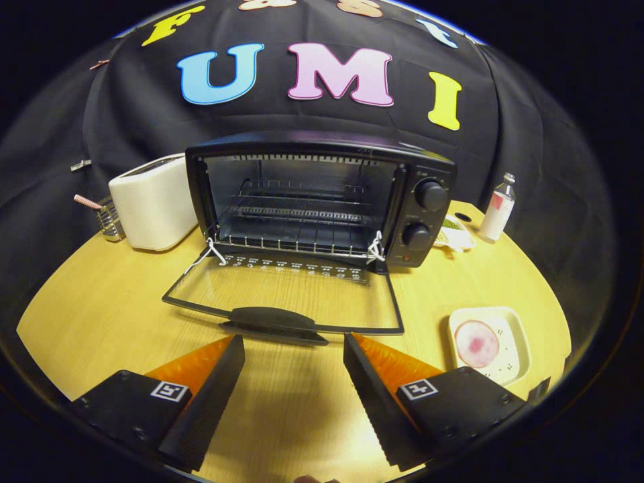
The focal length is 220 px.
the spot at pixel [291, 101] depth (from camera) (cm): 59
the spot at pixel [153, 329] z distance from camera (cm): 19
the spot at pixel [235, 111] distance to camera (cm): 58
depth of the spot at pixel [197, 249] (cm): 33
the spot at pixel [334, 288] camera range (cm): 28
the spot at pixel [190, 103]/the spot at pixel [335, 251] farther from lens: spot at pixel [190, 103]
